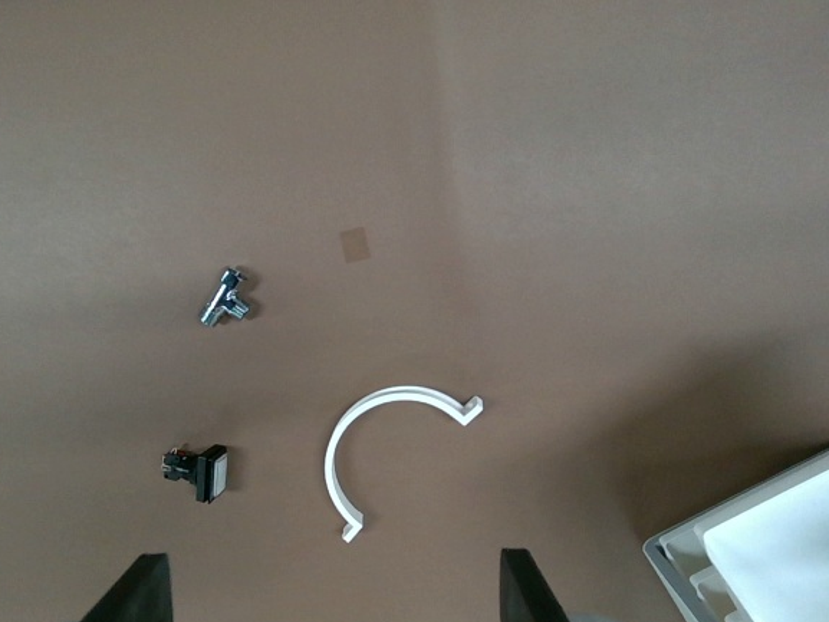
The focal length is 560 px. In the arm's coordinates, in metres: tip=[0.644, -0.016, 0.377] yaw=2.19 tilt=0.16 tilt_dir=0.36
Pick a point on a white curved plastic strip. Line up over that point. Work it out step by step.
White curved plastic strip: at (405, 394)
Where the gripper would land: (378, 321)
Offset right in the image ~ 0.026 m
Offset up in the image ~ -0.070 m
Image right, in the arm's axes = (cos(yaw), sin(yaw)) = (cos(2.19), sin(2.19)) = (-0.580, 0.814)
Image up, in the arm's axes = (-sin(yaw), cos(yaw)) = (-0.814, -0.580)
Move = offset right * image right + offset up * image up = 0.026 * (-0.580, 0.814) + (-0.070) * (-0.814, -0.580) = (0.042, 0.062) m
Goal = tip + move = (0.644, -0.016) + (0.042, 0.062) = (0.686, 0.046) m
Length of the move = sqrt(0.042**2 + 0.062**2) = 0.075 m
Lined up before moving (within 0.02 m)? 0.075 >= 0.02, so no
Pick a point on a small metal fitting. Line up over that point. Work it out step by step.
Small metal fitting: at (223, 302)
Where the gripper would land: (378, 321)
Offset right in the image ~ -0.144 m
Offset up in the image ~ 0.023 m
Image right, in the arm's axes = (cos(yaw), sin(yaw)) = (cos(2.19), sin(2.19)) = (-0.580, 0.814)
Image up, in the arm's axes = (-sin(yaw), cos(yaw)) = (-0.814, -0.580)
Move = offset right * image right + offset up * image up = -0.144 * (-0.580, 0.814) + 0.023 * (-0.814, -0.580) = (0.065, -0.131) m
Goal = tip + move = (0.644, -0.016) + (0.065, -0.131) = (0.709, -0.147) m
Length of the move = sqrt(0.065**2 + (-0.131)**2) = 0.146 m
Lined up before moving (within 0.02 m)? 0.146 >= 0.02, so no
